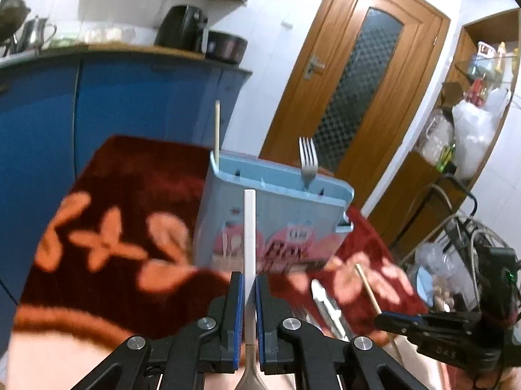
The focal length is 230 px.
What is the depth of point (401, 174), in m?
1.201
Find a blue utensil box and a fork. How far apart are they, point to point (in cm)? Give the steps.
Blue utensil box: pixel (275, 222), depth ≈ 22.6 cm
Fork: pixel (308, 159), depth ≈ 27.3 cm
Difference across the image ≈ 9.2 cm
Depth difference = 27.3 − 22.6 = 4.7 cm
Total distance = √(difference across the image² + depth difference²) = √(9.2² + 4.7²) = 10.3 cm
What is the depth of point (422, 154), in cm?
101.4
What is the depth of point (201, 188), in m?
0.362
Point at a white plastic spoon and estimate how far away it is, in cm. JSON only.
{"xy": [249, 247], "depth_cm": 12.7}
